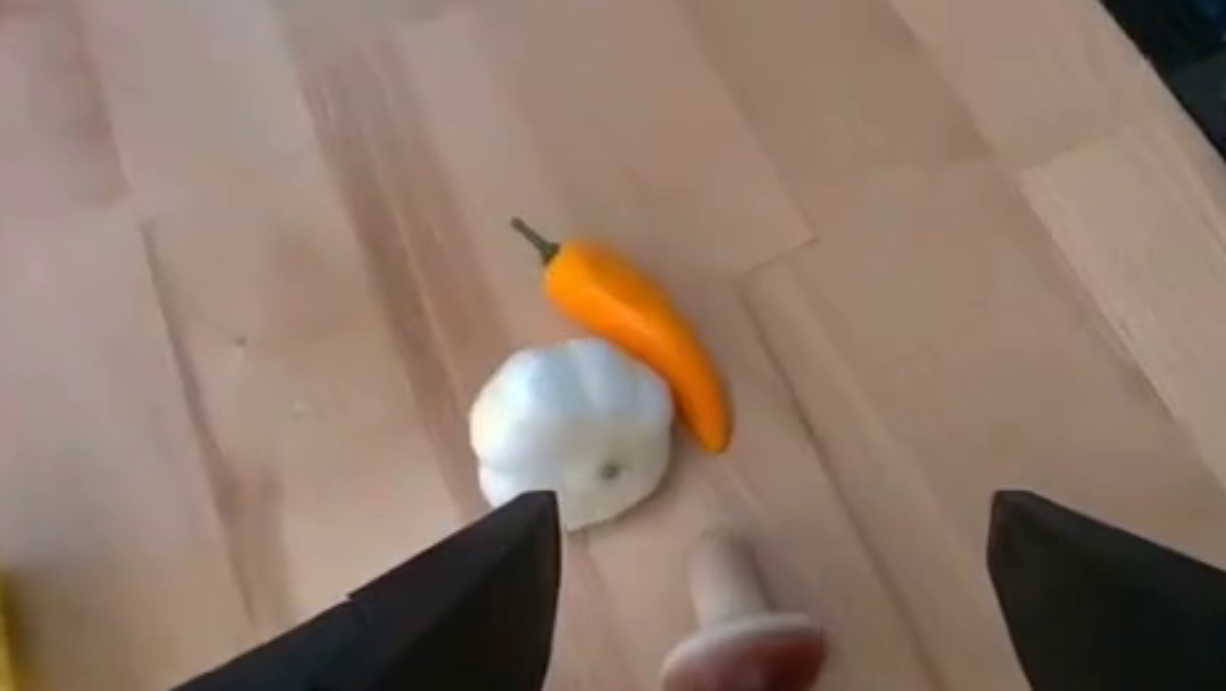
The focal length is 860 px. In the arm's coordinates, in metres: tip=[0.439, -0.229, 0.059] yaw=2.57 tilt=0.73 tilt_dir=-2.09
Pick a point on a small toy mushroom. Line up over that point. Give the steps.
Small toy mushroom: at (742, 665)
Going straight down, the gripper lands at: (771, 599)
Error right in the picture ≈ -0.005 m
Error up in the picture ≈ -0.012 m
Picture right, in the arm's axes = (cos(yaw), sin(yaw)) = (cos(2.57), sin(2.57)) = (-0.841, 0.541)
Picture up, in the arm's axes = (-sin(yaw), cos(yaw)) = (-0.541, -0.841)
Move = error right × picture right + error up × picture up = -0.005 × (-0.841, 0.541) + (-0.012) × (-0.541, -0.841) = (0.011, 0.007) m
Target = tip + move = (0.439, -0.229) + (0.011, 0.007) = (0.450, -0.222) m
Distance to move = √(0.011² + 0.007²) = 0.013 m
Lined up before the move (within 0.02 m)? 0.013 < 0.02, so yes
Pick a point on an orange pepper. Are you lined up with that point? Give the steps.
Orange pepper: at (602, 294)
Going straight down, the gripper lands at: (771, 599)
Error right in the picture ≈ -0.032 m
Error up in the picture ≈ 0.061 m
Picture right, in the arm's axes = (cos(yaw), sin(yaw)) = (cos(2.57), sin(2.57)) = (-0.841, 0.541)
Picture up, in the arm's axes = (-sin(yaw), cos(yaw)) = (-0.541, -0.841)
Move = error right × picture right + error up × picture up = -0.032 × (-0.841, 0.541) + 0.061 × (-0.541, -0.841) = (-0.006, -0.069) m
Target = tip + move = (0.439, -0.229) + (-0.006, -0.069) = (0.433, -0.298) m
Distance to move = √((-0.006)² + (-0.069)²) = 0.069 m
Lined up (within 0.02 m)? 0.069 ≥ 0.02, so no
